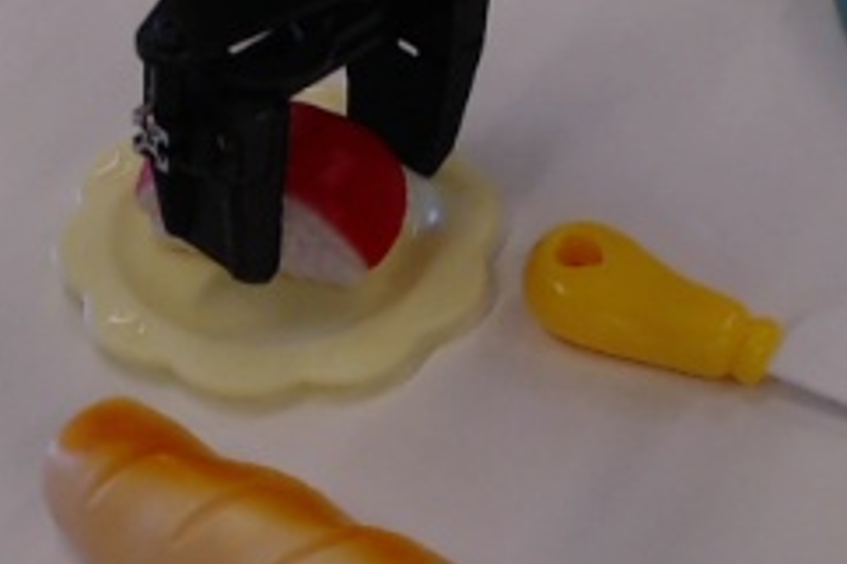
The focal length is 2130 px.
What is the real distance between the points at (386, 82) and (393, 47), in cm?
1.1
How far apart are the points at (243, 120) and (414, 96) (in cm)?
7.5
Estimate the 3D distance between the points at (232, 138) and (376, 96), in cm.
7.9
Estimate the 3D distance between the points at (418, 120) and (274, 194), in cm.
5.8
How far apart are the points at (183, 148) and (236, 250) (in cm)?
3.1
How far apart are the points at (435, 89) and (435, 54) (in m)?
0.009
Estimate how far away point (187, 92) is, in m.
0.42
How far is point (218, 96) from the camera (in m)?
0.42
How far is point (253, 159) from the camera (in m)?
0.42
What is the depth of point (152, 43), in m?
0.41
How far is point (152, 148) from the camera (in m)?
0.42
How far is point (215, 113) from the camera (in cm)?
41.8
